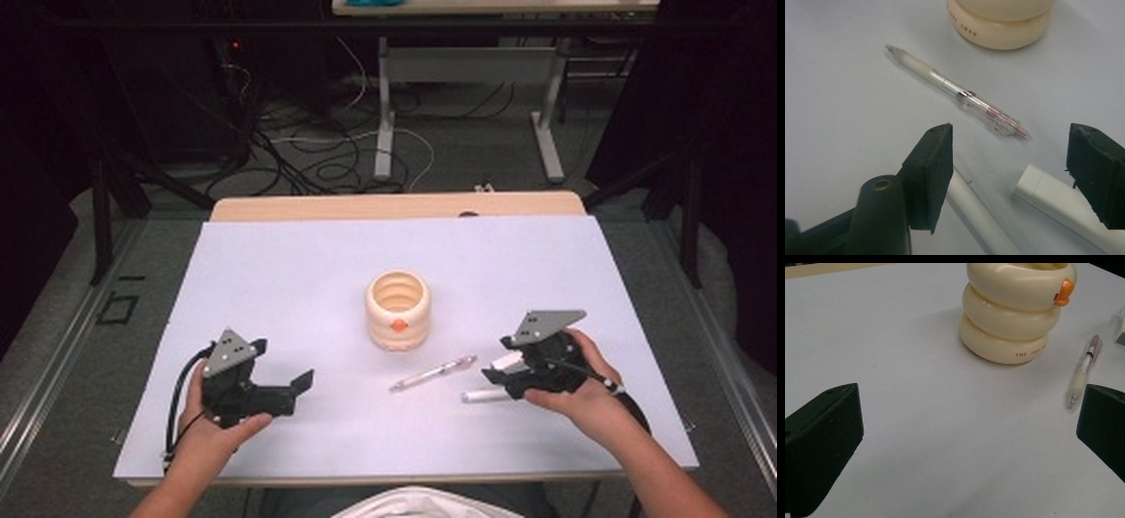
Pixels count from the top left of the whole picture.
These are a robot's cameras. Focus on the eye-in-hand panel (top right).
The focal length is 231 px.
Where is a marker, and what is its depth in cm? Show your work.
Location: (977, 212)
Endpoints: (971, 223), (988, 210)
Apparent size = √((988 - 971)² + (223 - 210)²) = 21 px
True size ≈ 1.3 cm
Depth = focal length × true size / apparent size = 231 × 1.3 / 21 = 14.3 cm
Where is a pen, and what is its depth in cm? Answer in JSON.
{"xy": [958, 93], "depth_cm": 18.7}
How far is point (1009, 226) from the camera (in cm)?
15.2
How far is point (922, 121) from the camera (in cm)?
18.2
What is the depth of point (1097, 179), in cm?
8.0
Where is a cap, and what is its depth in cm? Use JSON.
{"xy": [1054, 198], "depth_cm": 14.1}
